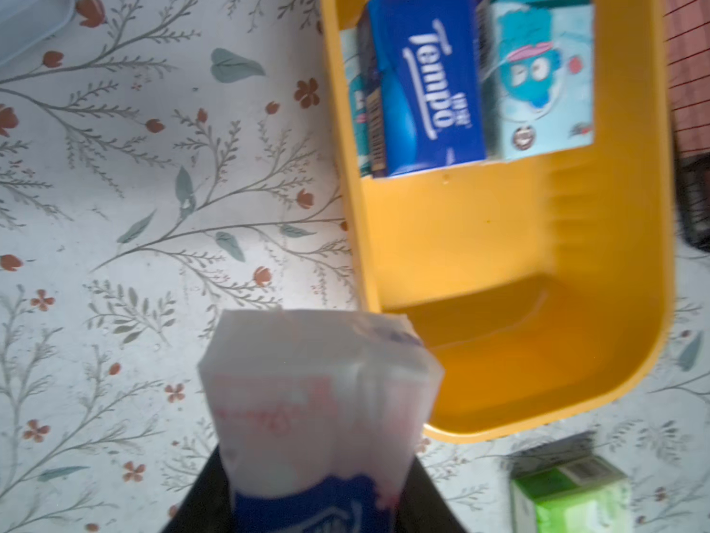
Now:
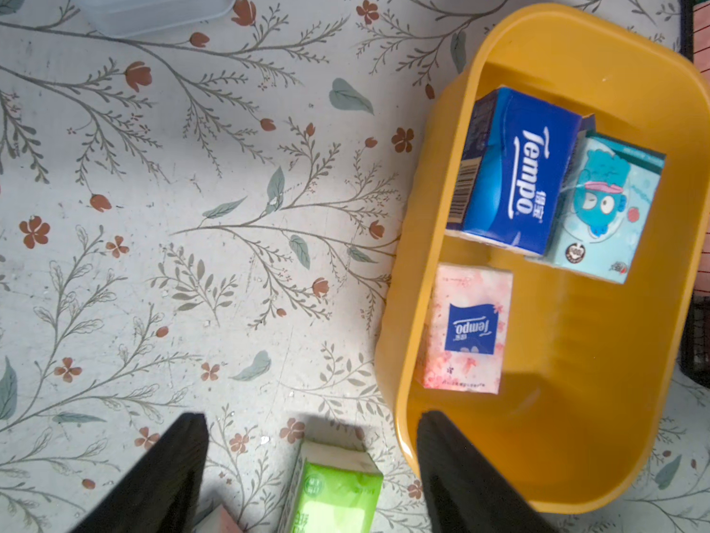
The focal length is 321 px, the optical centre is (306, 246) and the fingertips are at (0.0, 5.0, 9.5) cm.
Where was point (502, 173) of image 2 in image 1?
[405, 96]
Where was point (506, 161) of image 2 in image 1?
[403, 80]
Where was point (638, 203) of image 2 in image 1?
[576, 49]
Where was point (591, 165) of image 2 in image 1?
[506, 33]
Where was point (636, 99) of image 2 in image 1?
out of view
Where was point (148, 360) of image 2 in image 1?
[110, 400]
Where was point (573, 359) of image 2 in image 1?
[572, 239]
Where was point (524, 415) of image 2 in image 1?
[540, 316]
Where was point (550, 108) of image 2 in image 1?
out of view
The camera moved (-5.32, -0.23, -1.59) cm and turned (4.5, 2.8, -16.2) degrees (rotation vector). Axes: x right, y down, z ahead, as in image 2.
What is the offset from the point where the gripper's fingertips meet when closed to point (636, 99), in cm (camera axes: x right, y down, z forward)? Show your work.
In image 1: out of view, so can't triangulate
Estimated depth ≈ 19.6 cm
Right of the camera ≈ 20.2 cm
Down from the camera ≈ -8.4 cm
From the fingertips = (right, down, depth) − fingertips = (20.2, -8.4, 19.6) − (0.0, 5.0, 9.5) = (20.2, -13.4, 10.1) cm
If I closed now, would that point be between the fingertips? no
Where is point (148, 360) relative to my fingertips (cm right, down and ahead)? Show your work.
In image 1: (110, 400)
Lens distortion: small
With the camera's turn undone = (110, 400) rotated by (-4.5, -2.8, 16.2) degrees = (38, 369)
Parallax in x = 38 − 148 = -110 px
Pixels from centre = 38 − 306 = -268 px
Depth = (focal length × move right − pixels from centre × move ahead) ÷ parallax = (321 × (-5.32) − (-268) × (-1.59)) ÷ (-110) = (-1707.72 − 426.12) ÷ (-110) = -2133.84 ÷ (-110) = 19.4 cm
Right of the camera ≈ -9.7 cm
Down from the camera ≈ 6.5 cm
From the fingertips = (right, down, depth) − fingertips = (-9.7, 6.5, 19.4) − (0.0, 5.0, 9.5) = (-9.7, 1.5, 9.9) cm
If I closed now, would that point be between the fingertips? no
